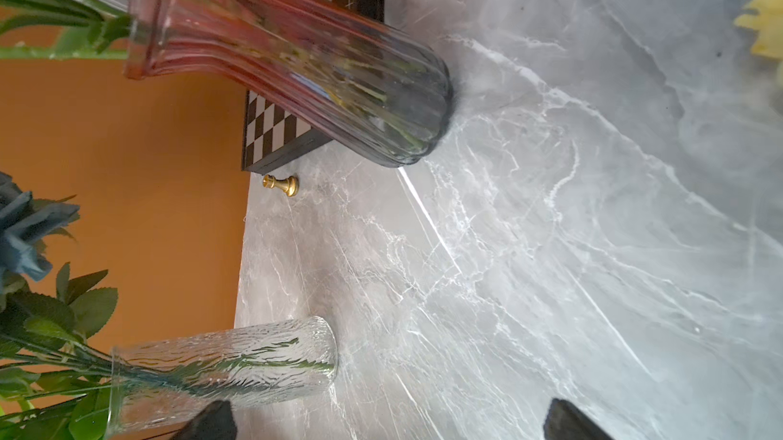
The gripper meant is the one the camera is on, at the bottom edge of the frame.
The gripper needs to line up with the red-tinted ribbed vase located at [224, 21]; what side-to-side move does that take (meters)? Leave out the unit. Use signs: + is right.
-0.095
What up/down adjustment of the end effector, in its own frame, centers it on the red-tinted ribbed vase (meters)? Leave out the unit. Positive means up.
0.106
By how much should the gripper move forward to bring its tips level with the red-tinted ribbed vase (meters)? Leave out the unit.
0.149
